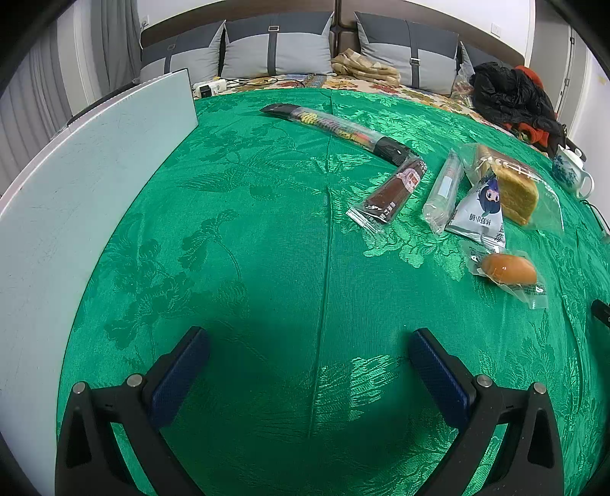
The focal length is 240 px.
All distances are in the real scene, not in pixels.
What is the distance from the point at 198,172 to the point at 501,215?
0.271 m

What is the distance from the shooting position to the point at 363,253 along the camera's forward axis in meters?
0.143

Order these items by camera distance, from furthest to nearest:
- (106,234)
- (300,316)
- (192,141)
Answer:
(192,141) → (106,234) → (300,316)

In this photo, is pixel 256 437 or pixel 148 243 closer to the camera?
pixel 256 437

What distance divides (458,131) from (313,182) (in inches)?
12.91

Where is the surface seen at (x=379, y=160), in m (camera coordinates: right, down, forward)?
(0.073, -0.103, 0.214)

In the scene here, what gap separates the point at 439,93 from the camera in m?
0.845

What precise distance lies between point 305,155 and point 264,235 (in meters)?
0.112

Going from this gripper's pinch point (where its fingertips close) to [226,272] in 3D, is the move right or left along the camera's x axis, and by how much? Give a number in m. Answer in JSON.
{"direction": "left", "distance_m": 0.048}

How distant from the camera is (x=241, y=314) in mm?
119

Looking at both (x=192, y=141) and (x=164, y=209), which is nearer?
(x=164, y=209)

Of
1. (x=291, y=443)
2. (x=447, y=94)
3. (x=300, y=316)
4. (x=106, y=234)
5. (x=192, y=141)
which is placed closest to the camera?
(x=291, y=443)

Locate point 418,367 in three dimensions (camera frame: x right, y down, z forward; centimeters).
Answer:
(5.2, 5.0, 9.4)

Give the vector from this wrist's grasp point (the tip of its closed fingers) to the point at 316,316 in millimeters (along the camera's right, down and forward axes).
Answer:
(5, -7, -11)

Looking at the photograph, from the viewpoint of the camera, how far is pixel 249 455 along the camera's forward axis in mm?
76

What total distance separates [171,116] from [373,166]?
0.252 metres

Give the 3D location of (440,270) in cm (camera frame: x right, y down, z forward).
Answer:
(8.6, 0.6, 13.5)

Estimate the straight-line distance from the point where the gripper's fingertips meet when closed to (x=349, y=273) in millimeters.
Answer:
37

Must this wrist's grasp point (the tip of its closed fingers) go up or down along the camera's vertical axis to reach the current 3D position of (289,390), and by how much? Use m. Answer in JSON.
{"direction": "down", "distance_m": 0.025}

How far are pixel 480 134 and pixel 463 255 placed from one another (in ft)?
1.262

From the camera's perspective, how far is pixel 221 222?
0.160 m

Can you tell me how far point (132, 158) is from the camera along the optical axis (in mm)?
168

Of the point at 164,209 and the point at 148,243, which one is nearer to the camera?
the point at 148,243

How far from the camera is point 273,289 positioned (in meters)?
0.129

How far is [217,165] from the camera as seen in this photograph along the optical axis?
0.687ft

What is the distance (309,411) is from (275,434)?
1.9 centimetres

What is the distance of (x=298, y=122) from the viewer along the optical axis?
268 millimetres
